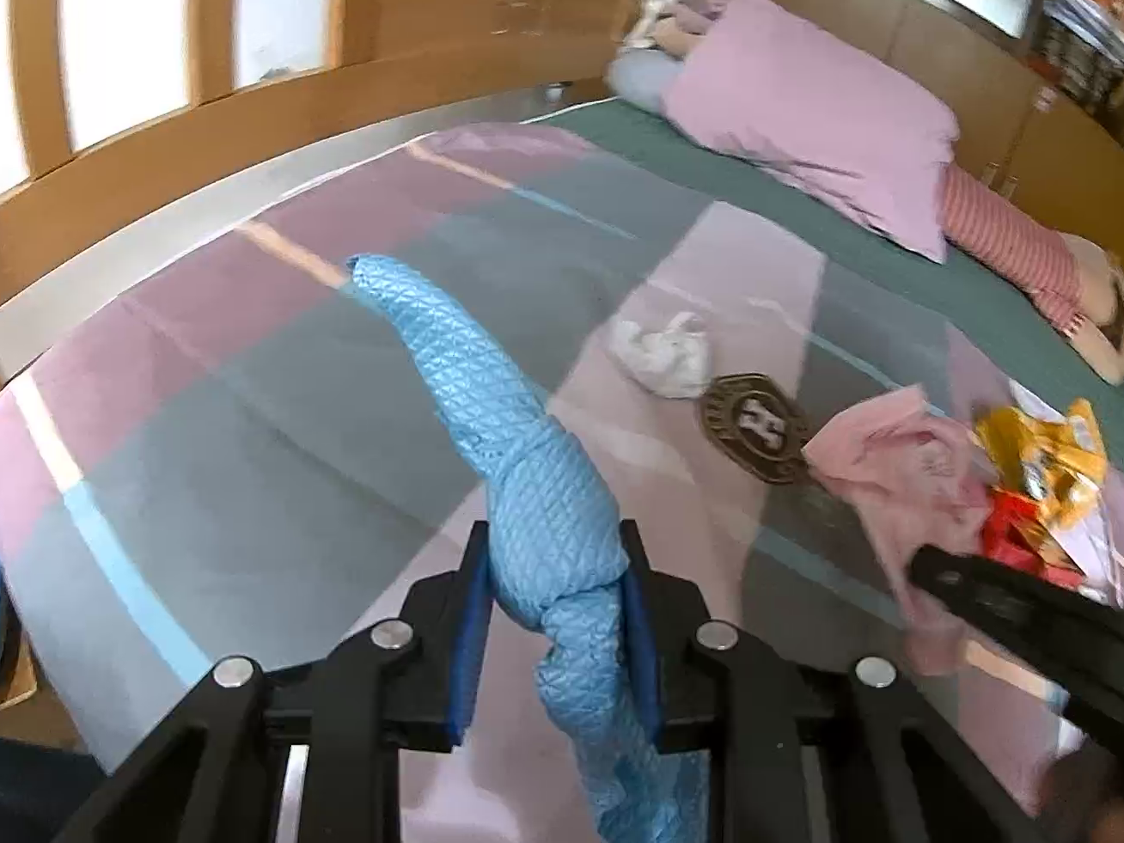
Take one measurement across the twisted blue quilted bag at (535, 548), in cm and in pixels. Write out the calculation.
Actual size ≈ 2.9 cm
Edges: (490, 569), (618, 511)
Size in the image = √((618 − 490)² + (569 − 511)²) = 141 px
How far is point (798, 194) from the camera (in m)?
0.636
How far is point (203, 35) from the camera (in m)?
0.245
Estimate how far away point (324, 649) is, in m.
0.166
